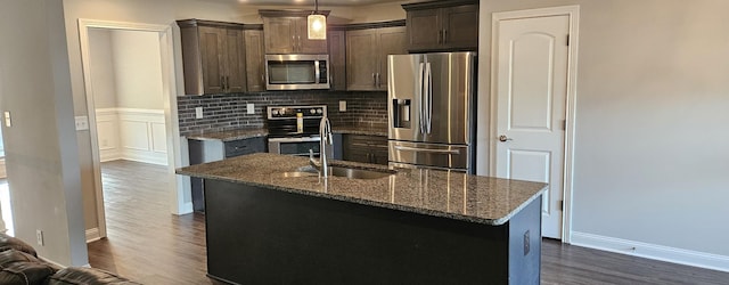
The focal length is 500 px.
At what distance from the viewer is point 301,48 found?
18.7ft

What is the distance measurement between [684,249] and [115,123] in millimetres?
8890

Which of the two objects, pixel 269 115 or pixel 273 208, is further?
pixel 269 115

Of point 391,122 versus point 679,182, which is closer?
point 679,182

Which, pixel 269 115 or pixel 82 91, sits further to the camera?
pixel 269 115

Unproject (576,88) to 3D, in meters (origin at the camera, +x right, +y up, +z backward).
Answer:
(1.76, 0.45, -4.14)

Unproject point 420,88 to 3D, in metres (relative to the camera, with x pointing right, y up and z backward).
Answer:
(0.53, 0.51, -4.70)

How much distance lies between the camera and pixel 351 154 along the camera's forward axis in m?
5.79

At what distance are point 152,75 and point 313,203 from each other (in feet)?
21.5

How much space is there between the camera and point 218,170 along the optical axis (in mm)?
3295

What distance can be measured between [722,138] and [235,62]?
455 centimetres

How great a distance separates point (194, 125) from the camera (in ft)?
18.2

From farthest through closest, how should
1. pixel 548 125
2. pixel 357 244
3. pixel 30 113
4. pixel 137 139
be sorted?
1. pixel 137 139
2. pixel 548 125
3. pixel 30 113
4. pixel 357 244

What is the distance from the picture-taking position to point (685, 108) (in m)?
3.74

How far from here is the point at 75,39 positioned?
4461mm

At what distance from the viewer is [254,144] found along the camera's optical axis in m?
5.47

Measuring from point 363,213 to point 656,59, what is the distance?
8.69 feet

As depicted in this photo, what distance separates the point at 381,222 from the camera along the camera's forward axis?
9.00 feet

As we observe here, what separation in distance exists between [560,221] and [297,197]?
252cm

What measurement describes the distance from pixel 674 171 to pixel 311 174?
278cm

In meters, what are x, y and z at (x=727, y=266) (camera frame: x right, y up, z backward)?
(2.67, -0.91, -3.69)

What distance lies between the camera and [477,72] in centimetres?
467

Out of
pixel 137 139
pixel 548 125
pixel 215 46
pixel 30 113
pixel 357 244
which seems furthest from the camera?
pixel 137 139
